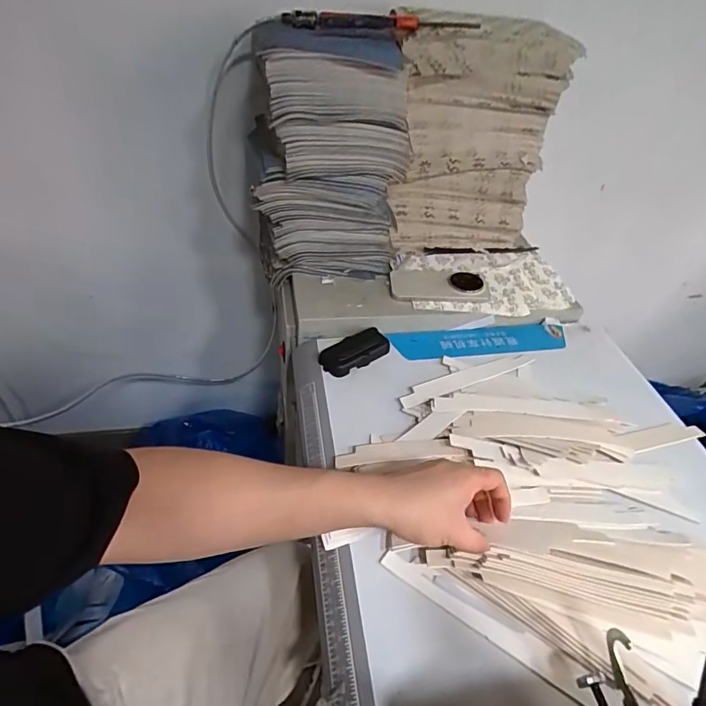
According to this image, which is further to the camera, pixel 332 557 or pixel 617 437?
pixel 617 437

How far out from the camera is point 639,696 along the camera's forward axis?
398mm

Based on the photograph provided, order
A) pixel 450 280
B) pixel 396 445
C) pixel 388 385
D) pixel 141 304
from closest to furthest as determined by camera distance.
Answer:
pixel 396 445, pixel 388 385, pixel 450 280, pixel 141 304

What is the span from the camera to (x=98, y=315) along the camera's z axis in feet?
3.568

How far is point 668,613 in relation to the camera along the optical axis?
44.5 cm

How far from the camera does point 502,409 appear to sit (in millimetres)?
606

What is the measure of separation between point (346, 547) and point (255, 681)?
0.169m

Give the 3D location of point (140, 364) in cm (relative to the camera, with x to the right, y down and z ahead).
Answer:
(-52.6, 2.8, 116.2)

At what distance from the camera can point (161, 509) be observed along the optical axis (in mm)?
367

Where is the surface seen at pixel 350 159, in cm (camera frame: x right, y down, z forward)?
(-0.3, -27.7, 67.3)

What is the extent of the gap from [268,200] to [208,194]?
247mm

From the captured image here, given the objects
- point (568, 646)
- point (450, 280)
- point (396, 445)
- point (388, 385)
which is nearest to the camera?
point (568, 646)

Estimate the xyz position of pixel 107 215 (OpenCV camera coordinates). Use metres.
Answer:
(-0.496, -0.278, 0.949)

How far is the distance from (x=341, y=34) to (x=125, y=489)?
64.1cm

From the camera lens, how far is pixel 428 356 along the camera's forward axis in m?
0.717

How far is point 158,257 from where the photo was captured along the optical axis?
3.346 ft

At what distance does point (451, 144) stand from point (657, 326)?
1071mm

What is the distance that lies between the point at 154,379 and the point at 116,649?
0.800 metres

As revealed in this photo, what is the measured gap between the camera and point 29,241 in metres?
0.964

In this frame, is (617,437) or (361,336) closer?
(617,437)

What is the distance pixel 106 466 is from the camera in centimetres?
34.7

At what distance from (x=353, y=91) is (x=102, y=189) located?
0.562m

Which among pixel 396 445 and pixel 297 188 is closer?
pixel 396 445
